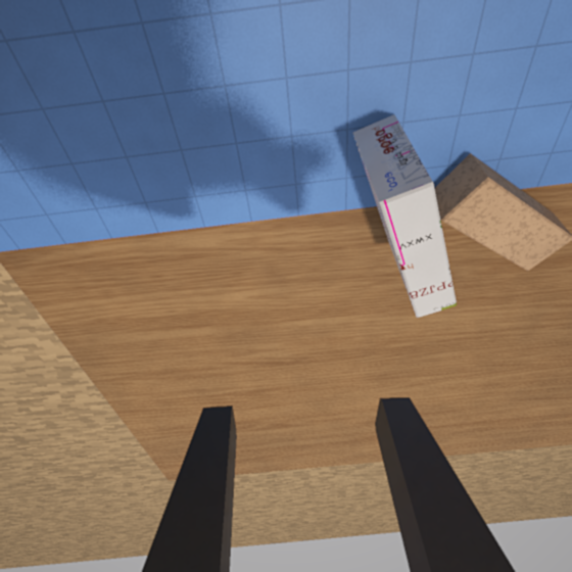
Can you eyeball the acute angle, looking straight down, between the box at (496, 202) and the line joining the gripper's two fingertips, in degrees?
33
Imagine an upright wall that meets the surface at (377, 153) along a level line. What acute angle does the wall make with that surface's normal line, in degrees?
90
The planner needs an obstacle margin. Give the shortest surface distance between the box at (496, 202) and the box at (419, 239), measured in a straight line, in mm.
5
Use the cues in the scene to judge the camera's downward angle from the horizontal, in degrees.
43
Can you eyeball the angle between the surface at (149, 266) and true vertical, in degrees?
90
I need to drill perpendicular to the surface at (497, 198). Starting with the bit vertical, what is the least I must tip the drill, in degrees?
0
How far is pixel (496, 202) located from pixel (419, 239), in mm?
50
